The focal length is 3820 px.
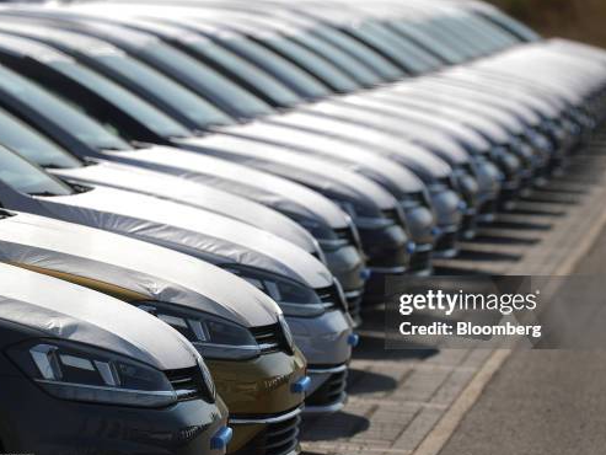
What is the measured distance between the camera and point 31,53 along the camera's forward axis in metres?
22.0

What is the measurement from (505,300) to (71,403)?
1184 centimetres

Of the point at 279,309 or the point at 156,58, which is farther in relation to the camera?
the point at 156,58

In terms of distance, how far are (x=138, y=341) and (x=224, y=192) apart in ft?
24.0

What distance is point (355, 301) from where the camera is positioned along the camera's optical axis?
20438 mm

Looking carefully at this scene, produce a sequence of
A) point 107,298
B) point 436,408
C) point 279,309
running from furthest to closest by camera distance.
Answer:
1. point 436,408
2. point 279,309
3. point 107,298

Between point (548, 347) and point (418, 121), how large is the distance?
8891 millimetres

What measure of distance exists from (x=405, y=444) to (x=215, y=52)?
37.0ft

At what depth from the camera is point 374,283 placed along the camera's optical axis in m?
22.7

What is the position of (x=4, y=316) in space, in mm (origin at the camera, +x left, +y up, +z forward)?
(917, -274, 11731)

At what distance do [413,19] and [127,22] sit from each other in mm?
23001

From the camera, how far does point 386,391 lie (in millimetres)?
20284

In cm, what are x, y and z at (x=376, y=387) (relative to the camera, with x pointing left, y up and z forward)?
(-40, -86, 2045)

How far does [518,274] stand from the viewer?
29.1 metres

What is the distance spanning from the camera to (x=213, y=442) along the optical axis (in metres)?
12.6

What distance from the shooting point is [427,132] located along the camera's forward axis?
3059cm

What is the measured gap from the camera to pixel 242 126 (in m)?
25.2

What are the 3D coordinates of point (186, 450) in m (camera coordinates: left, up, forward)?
(0.37, -0.71, 12.13)

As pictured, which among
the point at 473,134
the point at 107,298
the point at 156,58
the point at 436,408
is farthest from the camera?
the point at 473,134

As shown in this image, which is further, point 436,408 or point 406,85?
point 406,85

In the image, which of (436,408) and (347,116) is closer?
(436,408)

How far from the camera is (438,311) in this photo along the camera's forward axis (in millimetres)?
24478

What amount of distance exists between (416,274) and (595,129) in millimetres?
28570
